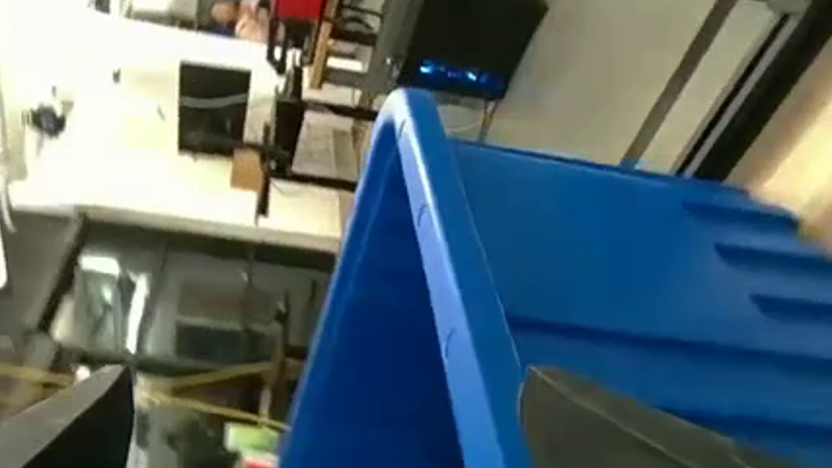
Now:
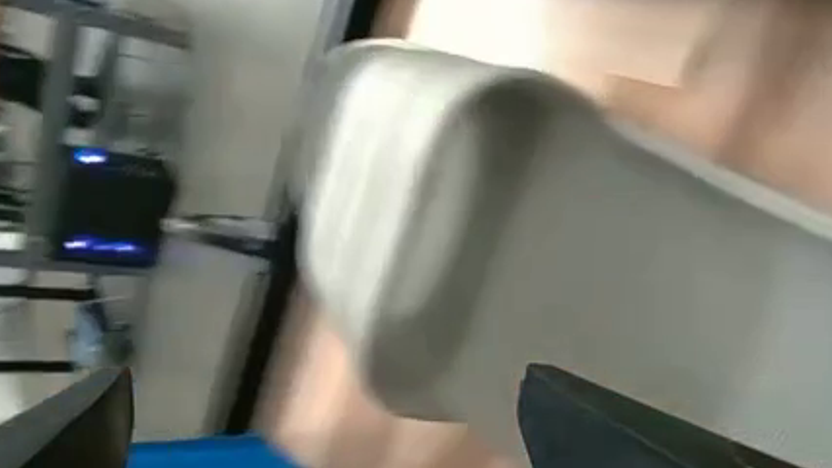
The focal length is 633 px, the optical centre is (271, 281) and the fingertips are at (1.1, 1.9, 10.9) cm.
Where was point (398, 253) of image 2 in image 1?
out of view
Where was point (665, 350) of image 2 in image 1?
out of view
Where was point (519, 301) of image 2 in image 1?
out of view
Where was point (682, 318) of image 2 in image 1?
out of view
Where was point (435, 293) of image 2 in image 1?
out of view
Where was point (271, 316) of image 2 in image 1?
[791, 61]
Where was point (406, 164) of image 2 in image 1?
out of view
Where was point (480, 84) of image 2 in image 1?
out of view
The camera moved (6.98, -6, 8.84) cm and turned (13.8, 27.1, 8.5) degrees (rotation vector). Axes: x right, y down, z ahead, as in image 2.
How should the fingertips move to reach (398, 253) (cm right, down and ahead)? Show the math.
In image 1: out of view, so can't triangulate
Depth ≈ 17.5 cm
Right of the camera = (x - centre x) * depth / focal length = (398 - 271) * 17.5 / 633 = 3.5 cm
Down from the camera = (y - centre y) * depth / focal length = (253 - 281) * 17.5 / 633 = -0.8 cm
Offset = (right, down, depth) - fingertips = (3.5, -0.8, 17.5) - (1.1, 1.9, 10.9) = (2.4, -2.7, 6.6) cm
Between the fingers? no
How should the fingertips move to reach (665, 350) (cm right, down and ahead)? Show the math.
In image 1: out of view, so can't triangulate
Depth ≈ 15.7 cm
Right of the camera = (x - centre x) * depth / focal length = (665 - 271) * 15.7 / 633 = 9.8 cm
Down from the camera = (y - centre y) * depth / focal length = (350 - 281) * 15.7 / 633 = 1.7 cm
Offset = (right, down, depth) - fingertips = (9.8, 1.7, 15.7) - (1.1, 1.9, 10.9) = (8.7, -0.2, 4.8) cm
Between the fingers? no
